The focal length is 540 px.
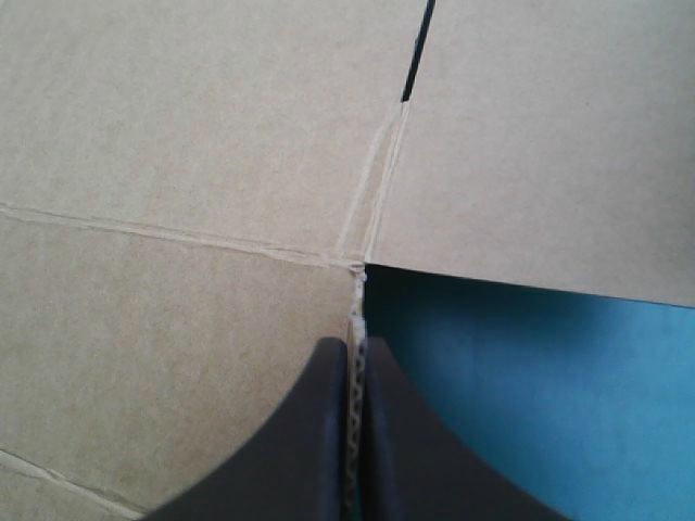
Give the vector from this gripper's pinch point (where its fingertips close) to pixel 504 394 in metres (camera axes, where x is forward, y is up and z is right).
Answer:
(0.091, -0.031, 0.061)

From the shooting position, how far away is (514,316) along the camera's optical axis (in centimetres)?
22.0

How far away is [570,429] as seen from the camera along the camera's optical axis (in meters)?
0.205

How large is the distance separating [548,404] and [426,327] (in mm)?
55

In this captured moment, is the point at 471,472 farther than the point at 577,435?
No

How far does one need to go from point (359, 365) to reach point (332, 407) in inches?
0.72

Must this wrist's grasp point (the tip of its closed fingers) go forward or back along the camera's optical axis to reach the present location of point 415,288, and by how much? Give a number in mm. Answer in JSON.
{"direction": "forward", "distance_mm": 110}

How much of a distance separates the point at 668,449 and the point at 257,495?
19.1 cm

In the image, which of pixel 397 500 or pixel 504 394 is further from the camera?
pixel 504 394

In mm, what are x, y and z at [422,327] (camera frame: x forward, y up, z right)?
(227, -39, 32)

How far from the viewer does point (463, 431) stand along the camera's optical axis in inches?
8.39

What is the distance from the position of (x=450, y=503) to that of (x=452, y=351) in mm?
164

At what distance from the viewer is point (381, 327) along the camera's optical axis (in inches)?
9.11

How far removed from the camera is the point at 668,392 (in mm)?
202

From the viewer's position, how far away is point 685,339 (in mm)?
205

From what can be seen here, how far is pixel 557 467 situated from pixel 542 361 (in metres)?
0.038

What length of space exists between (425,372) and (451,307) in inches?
1.15

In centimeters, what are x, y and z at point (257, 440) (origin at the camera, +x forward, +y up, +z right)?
(7.9, -3.0, -1.3)

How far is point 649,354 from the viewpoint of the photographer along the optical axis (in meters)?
0.206

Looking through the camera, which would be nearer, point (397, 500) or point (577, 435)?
point (397, 500)

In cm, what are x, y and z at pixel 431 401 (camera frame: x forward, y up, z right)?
(21.9, -6.7, 3.5)

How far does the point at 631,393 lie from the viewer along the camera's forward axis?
8.05 inches

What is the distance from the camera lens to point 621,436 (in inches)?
7.95

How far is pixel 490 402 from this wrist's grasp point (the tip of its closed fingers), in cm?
11.2
